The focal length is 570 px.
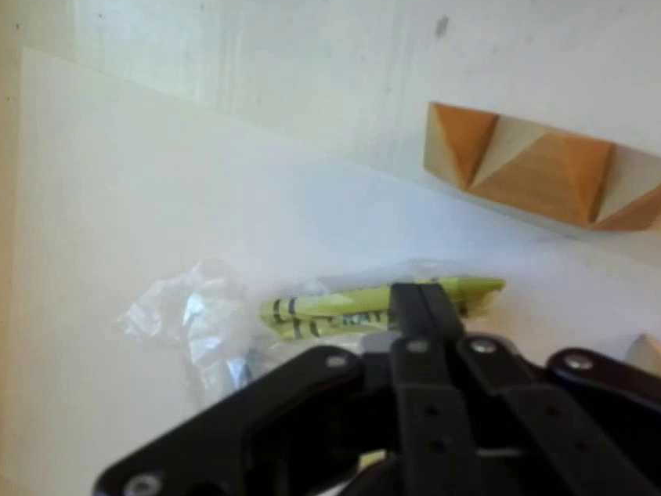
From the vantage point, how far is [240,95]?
0.638 feet

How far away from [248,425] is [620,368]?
0.252ft

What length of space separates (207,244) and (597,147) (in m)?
0.13

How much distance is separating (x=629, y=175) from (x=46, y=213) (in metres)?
0.21

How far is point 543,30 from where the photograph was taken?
159 millimetres

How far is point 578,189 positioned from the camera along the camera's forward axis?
0.15 meters

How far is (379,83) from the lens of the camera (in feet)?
0.58

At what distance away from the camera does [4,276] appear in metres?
0.26

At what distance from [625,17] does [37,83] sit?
20.3 cm

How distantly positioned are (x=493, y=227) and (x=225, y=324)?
10.6cm

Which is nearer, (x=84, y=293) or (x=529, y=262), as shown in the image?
(x=529, y=262)

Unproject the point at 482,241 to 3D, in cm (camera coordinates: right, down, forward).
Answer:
(4.7, -0.2, 17.9)

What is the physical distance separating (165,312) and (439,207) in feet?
0.39

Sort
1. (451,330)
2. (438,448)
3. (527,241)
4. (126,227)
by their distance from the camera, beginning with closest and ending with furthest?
1. (438,448)
2. (451,330)
3. (527,241)
4. (126,227)

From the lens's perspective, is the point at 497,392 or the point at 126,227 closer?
the point at 497,392

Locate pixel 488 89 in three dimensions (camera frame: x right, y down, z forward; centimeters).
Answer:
(4.5, -4.5, 16.7)

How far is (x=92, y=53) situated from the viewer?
0.688 ft

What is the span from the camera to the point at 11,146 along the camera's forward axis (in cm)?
23.5

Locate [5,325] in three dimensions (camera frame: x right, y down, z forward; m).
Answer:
(-0.154, 0.037, 0.265)

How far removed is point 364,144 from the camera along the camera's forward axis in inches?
7.24

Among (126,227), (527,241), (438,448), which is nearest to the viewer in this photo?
(438,448)

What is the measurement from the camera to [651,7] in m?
0.15
